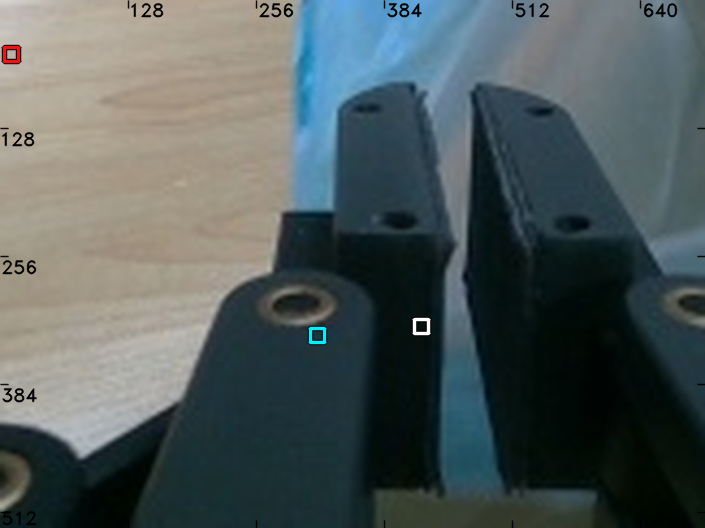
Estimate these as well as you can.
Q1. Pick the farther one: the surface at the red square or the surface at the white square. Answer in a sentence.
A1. The farther one is the surface at the red square.

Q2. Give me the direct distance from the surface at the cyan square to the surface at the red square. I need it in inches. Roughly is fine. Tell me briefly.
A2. Roughly 10 inches.

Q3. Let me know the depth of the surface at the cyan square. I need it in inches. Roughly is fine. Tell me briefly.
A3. 3 inches from the camera.

